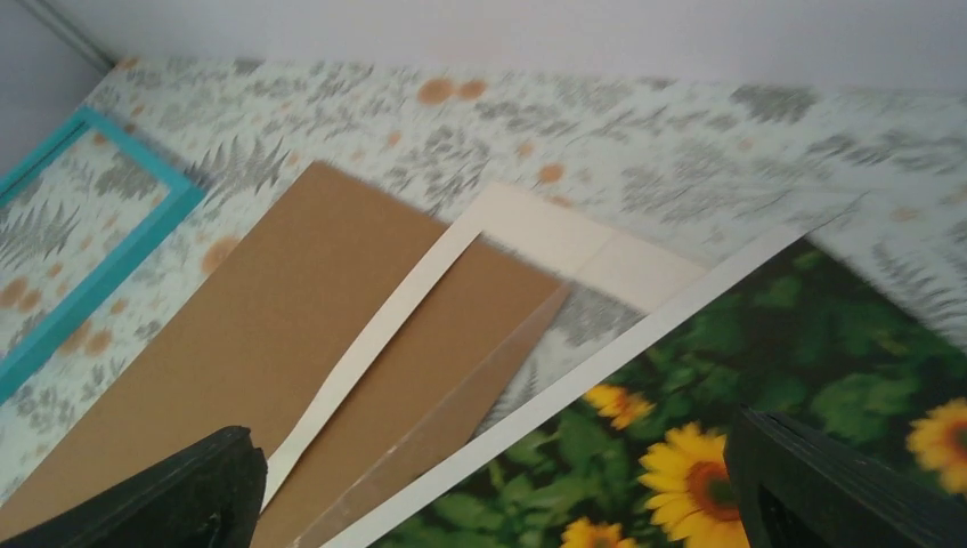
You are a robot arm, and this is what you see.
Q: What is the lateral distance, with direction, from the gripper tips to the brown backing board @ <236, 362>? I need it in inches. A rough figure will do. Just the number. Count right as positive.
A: -8
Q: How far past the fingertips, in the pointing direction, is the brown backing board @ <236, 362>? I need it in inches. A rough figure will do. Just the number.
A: 10
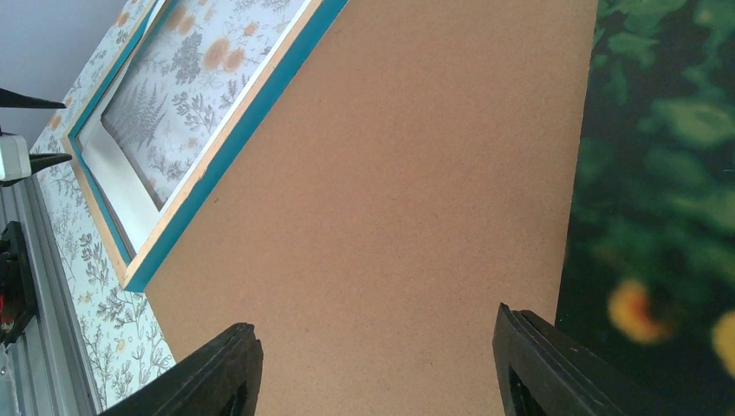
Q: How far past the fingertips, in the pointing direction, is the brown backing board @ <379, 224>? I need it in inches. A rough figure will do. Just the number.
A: 6
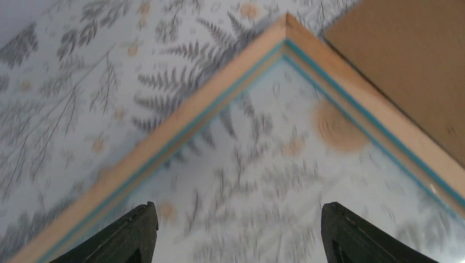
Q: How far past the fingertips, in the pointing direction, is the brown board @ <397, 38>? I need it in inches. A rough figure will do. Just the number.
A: 5
